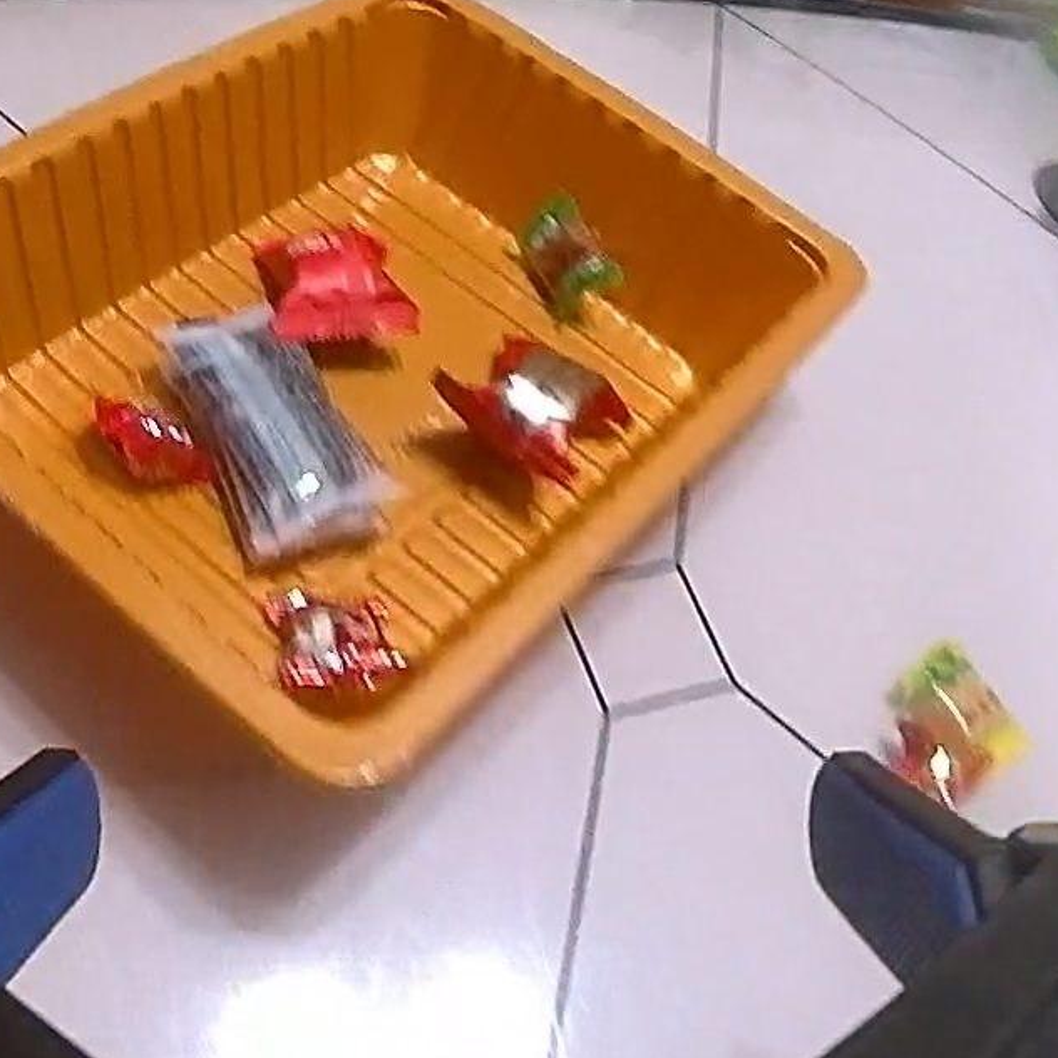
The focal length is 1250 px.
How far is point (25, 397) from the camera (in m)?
0.379
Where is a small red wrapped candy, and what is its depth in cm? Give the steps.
Pixel: (148, 444)
Endpoints: (113, 400), (182, 486)
Span in the image = √((182 - 113)² + (486 - 400)²) = 110 px
Physical span ≈ 3.3 cm
Depth = focal length · physical span / span in the image = 1250 · 3.3 / 110 = 37.5 cm
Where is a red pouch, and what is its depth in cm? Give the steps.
Pixel: (333, 290)
Endpoints: (269, 305), (395, 279)
Span in the image = √((395 - 269)² + (305 - 279)²) = 129 px
Physical span ≈ 4.2 cm
Depth = focal length · physical span / span in the image = 1250 · 4.2 / 129 = 40.7 cm
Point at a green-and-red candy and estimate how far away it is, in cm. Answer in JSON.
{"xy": [570, 253], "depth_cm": 44.9}
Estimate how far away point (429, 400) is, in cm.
41.5
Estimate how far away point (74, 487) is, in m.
0.361
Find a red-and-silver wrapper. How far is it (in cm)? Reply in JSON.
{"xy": [549, 394], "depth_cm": 38.1}
